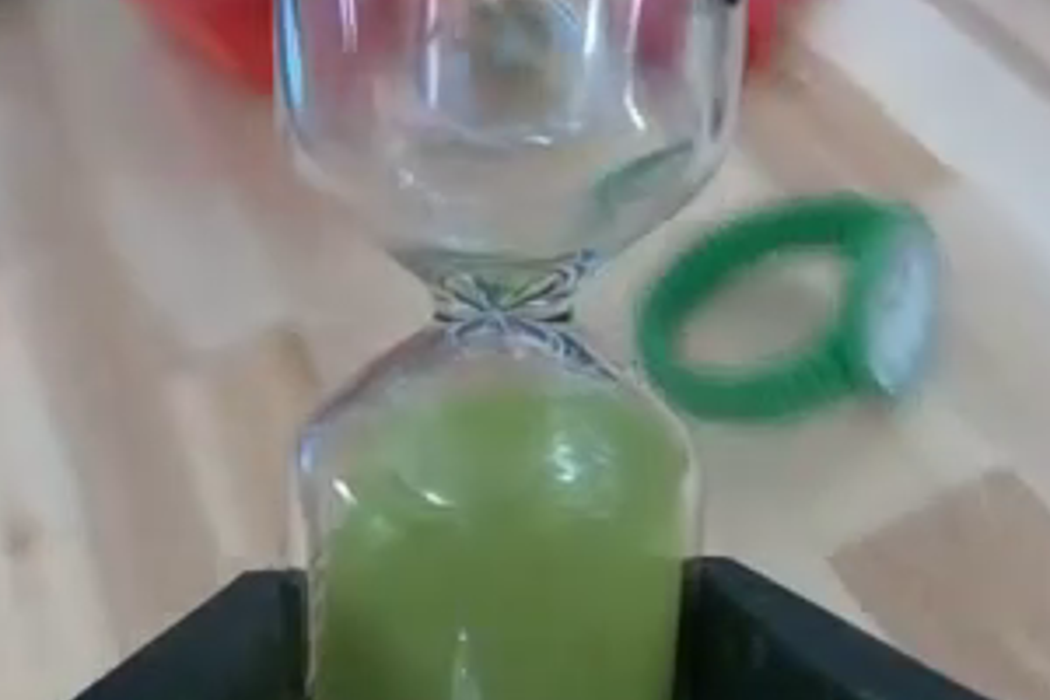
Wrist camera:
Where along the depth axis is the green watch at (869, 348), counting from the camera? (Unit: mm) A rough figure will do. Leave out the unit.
249
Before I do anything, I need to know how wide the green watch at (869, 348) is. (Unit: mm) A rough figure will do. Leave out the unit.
71
